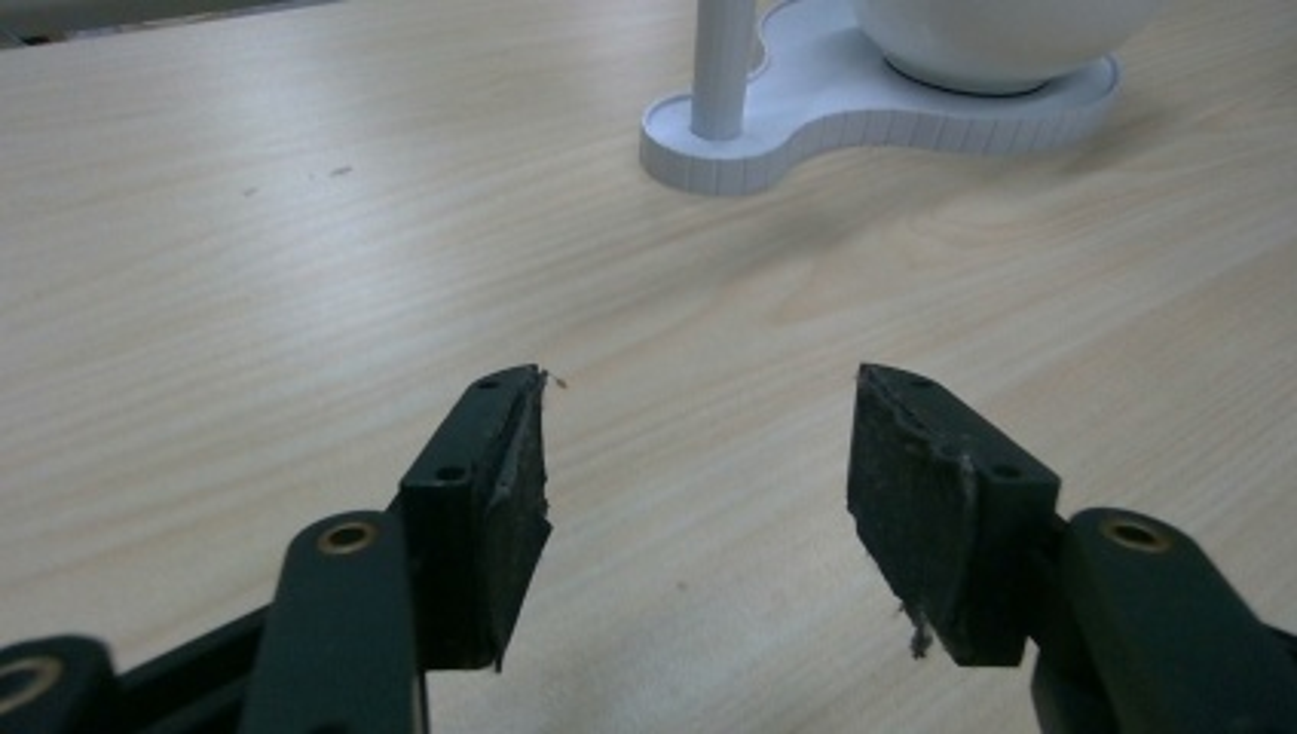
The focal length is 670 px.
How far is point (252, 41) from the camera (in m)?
0.342
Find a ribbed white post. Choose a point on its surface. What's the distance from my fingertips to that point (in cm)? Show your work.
Where the fingertips would meet: at (705, 411), depth ~ 11.4 cm
Ribbed white post: at (717, 114), depth ~ 24.4 cm
Ahead = object depth - fingertip depth = 24.4 - 11.4 = 13.0 cm
Right of the fingertips ~ 1.6 cm
Down from the fingertips ~ -10.1 cm
Total distance = sqrt(ahead**2 + right**2 + down**2) = sqrt(13.0**2 + 1.6**2 + (-10.1)**2) = 16.5 cm
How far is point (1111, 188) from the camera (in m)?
0.257
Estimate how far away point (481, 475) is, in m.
0.074
